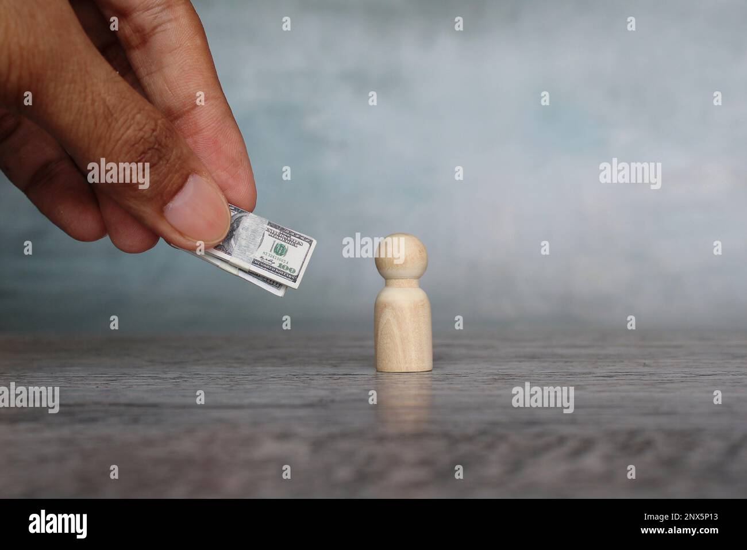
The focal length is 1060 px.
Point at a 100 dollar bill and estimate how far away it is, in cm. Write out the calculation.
Pixel: (264, 248)
Edge pixels: (227, 234), (308, 264)
Apparent span = √((308 − 227)² + (264 − 234)²) = 86 px
Real span ≈ 2.2 cm
Depth = focal length × real span ÷ apparent span = 1060 × 2.2 ÷ 86 = 27.1 cm
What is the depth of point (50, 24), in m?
0.222
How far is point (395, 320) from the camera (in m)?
0.277
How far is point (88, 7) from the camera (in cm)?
30.4
